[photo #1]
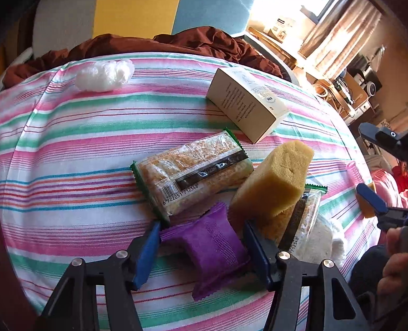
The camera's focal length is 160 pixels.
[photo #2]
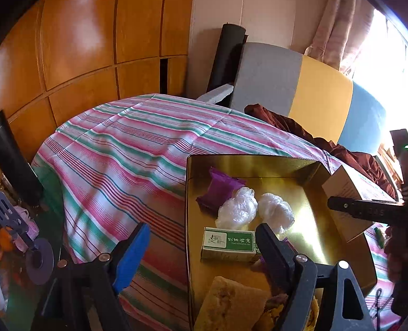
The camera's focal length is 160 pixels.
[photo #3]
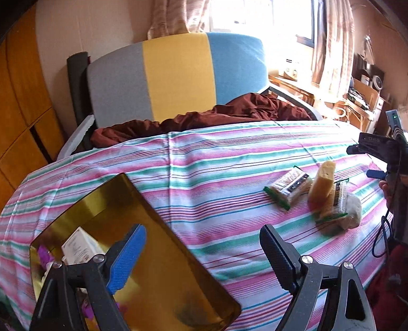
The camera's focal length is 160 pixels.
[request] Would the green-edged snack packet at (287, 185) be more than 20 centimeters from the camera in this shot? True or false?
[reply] True
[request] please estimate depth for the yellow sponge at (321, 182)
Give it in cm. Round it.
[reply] 22
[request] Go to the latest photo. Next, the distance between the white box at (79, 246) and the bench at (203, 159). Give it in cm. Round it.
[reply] 29
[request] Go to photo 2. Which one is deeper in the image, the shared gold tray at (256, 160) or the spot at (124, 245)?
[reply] shared gold tray at (256, 160)
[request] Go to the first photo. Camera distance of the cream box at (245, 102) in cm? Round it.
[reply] 17
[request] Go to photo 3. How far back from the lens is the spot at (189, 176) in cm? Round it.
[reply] 33
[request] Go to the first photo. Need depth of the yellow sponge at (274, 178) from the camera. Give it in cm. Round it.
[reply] 10
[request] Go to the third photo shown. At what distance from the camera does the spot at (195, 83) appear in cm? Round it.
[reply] 85
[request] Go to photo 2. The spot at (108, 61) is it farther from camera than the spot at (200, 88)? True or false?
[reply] False
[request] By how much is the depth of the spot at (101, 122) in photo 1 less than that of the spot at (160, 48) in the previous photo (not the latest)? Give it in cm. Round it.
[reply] 70
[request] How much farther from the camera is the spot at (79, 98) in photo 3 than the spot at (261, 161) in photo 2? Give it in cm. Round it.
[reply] 49
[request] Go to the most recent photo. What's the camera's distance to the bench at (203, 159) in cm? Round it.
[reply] 35
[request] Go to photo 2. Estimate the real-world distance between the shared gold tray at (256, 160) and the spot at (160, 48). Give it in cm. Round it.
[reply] 104
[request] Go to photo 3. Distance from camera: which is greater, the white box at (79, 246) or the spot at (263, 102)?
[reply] spot at (263, 102)
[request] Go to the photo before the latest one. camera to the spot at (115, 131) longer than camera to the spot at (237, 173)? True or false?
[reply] True
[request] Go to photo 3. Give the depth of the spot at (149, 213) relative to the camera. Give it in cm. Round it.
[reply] 25
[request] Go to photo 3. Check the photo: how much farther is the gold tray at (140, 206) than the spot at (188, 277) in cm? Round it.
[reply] 9
